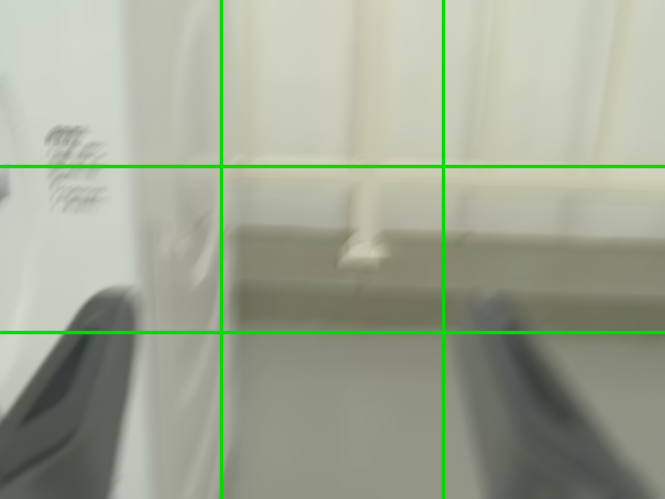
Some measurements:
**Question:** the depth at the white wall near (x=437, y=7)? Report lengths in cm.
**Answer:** around 138 cm

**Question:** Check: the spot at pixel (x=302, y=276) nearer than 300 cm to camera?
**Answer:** yes

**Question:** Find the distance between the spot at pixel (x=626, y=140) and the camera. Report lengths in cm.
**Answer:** around 143 cm

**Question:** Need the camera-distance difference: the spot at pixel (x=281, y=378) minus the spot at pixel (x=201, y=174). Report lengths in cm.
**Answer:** around 53 cm

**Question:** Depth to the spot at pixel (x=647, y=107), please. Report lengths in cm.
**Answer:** around 141 cm

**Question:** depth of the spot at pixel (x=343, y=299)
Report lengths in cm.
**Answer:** around 132 cm

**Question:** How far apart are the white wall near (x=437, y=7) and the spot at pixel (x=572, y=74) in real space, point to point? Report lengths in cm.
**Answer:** around 26 cm

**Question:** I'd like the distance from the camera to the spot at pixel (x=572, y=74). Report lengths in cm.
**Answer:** around 141 cm

